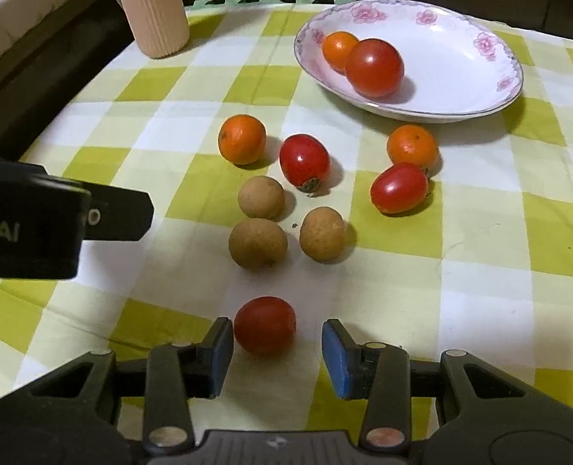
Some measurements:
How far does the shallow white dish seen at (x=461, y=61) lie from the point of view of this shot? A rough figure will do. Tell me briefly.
That's 275 mm.

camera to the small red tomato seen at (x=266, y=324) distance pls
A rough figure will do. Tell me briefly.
About 142 mm.

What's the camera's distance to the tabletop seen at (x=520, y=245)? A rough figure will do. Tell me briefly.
About 189 mm.

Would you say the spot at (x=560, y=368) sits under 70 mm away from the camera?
No

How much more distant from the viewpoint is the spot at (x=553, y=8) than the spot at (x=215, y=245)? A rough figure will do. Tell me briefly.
Something like 65 mm.

